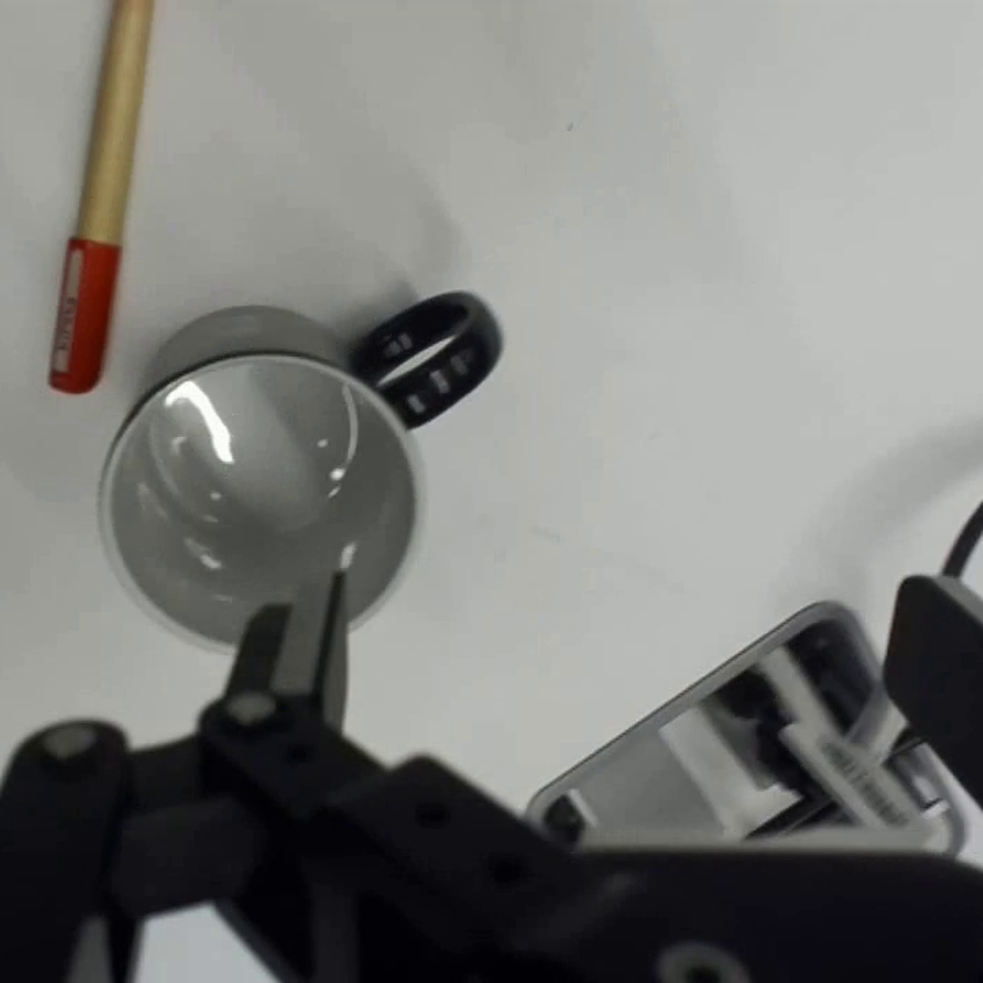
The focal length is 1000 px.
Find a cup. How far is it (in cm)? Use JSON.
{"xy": [261, 475], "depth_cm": 33.8}
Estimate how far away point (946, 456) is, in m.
0.391
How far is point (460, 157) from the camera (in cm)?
32.7
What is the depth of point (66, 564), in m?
0.344
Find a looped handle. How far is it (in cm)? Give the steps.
Location: (449, 322)
Opposite edges: (380, 392), (489, 310)
Apparent span = √((489 - 380)² + (392 - 310)²) = 136 px
Actual span ≈ 4.1 cm
Distance from the camera = focal length × actual span / apparent span = 1000 × 4.1 / 136 = 30.1 cm
